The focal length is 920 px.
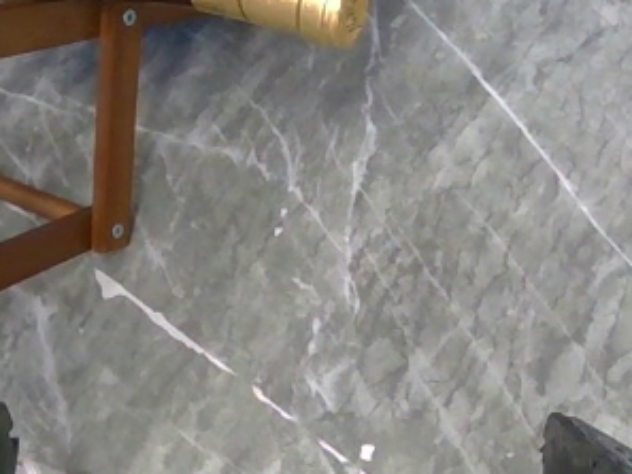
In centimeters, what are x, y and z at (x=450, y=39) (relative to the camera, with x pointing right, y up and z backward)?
(6.8, 10.0, -48.0)

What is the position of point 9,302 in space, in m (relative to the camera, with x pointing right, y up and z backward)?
(-0.161, -0.035, -0.479)

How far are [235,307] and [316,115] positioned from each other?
0.11 metres

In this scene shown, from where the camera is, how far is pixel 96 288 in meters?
0.47

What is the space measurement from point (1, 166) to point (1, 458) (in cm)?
41.2

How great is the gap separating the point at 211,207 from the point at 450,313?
138 mm

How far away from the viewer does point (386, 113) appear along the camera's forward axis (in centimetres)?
47.0

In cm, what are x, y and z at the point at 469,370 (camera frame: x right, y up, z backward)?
(6.6, -5.8, -39.5)

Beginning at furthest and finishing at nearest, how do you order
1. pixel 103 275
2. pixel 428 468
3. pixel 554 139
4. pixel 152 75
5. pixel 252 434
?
pixel 152 75 → pixel 103 275 → pixel 554 139 → pixel 252 434 → pixel 428 468

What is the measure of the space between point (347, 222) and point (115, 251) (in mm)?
123

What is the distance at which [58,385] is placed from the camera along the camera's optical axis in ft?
1.47

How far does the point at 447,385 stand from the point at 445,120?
13.7 cm

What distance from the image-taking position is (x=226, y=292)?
17.59 inches

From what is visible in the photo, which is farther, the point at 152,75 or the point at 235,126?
the point at 152,75

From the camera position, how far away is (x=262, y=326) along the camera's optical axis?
0.43 m

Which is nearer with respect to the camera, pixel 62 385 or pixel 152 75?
pixel 62 385

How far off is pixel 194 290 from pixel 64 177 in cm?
11.3

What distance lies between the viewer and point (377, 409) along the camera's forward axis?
39.8cm

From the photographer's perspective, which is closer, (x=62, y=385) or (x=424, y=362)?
(x=424, y=362)

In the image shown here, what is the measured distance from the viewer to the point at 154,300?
456 millimetres

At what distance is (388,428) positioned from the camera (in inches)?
15.46

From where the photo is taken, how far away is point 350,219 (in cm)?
44.7

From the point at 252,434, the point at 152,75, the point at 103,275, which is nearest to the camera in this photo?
the point at 252,434
